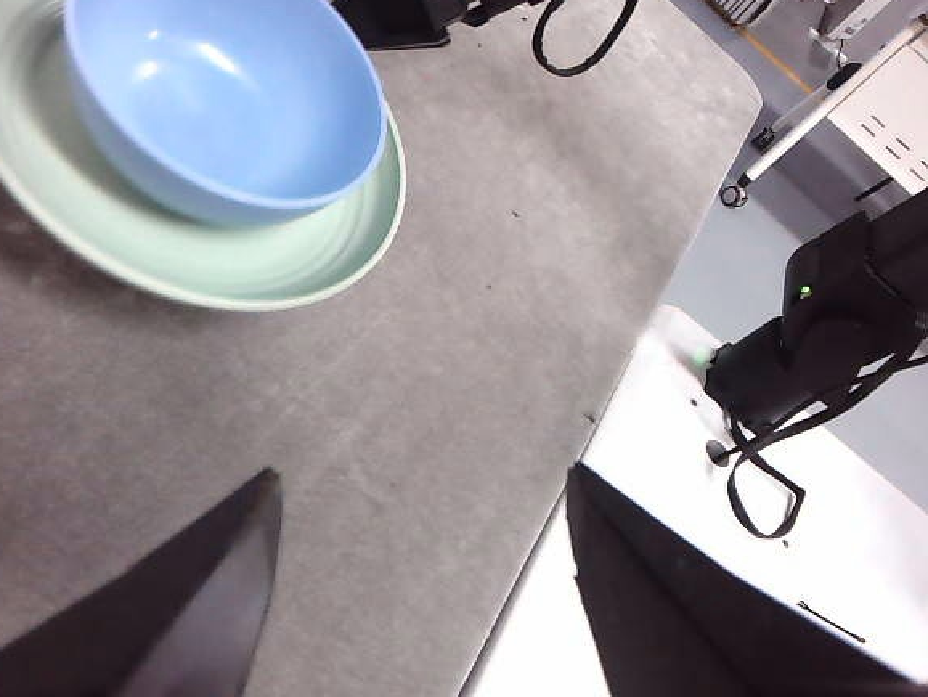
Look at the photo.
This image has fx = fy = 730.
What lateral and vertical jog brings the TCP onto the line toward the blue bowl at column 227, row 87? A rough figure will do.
Move 0.10 meters to the left and 0.05 meters up to align with the blue bowl.
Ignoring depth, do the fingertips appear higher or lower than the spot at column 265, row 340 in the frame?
The fingertips are lower in the frame.
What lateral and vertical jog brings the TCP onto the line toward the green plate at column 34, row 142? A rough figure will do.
Move 0.17 meters to the left and 0.03 meters up to align with the green plate.
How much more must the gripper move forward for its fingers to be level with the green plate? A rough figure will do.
Looks like 0.22 meters.
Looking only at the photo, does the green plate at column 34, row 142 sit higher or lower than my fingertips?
The green plate at column 34, row 142 is higher in the photo.
